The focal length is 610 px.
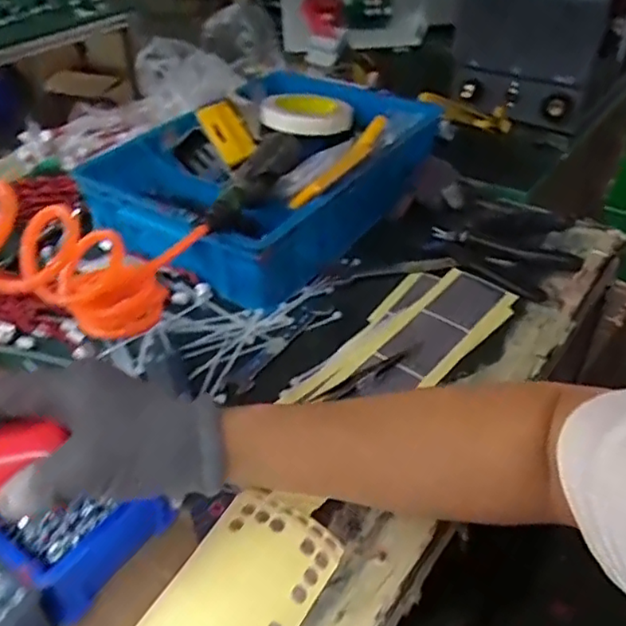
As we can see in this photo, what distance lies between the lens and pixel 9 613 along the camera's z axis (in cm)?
33.1

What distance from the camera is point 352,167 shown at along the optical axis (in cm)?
63.9

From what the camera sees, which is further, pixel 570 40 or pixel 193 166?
pixel 570 40

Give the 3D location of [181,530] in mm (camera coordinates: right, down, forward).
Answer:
(-89, 147, 414)

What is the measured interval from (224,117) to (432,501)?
0.546 metres

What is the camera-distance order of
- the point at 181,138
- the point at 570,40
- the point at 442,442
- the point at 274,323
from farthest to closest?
the point at 570,40 > the point at 181,138 > the point at 274,323 > the point at 442,442

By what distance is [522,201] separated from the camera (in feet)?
2.452

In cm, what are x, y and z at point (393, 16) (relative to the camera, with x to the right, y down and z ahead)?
(16.2, -59.3, 122.6)

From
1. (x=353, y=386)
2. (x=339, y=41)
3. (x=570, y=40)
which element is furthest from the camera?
(x=339, y=41)

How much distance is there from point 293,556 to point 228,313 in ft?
0.862

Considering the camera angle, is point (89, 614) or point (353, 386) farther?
point (353, 386)

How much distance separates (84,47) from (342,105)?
1.978m

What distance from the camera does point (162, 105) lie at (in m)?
0.789

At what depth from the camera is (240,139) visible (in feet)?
2.377

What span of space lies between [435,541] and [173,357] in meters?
0.266

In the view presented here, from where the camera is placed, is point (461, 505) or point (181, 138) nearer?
point (461, 505)

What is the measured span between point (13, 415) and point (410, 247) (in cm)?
46.0

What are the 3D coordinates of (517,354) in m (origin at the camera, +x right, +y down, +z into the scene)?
(0.179, 0.036, 0.538)

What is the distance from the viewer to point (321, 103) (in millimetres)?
800

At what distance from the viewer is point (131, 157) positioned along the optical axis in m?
0.700

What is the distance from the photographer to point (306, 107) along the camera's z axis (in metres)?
0.810

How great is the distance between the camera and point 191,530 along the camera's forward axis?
412 mm

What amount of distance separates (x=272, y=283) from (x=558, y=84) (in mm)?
546
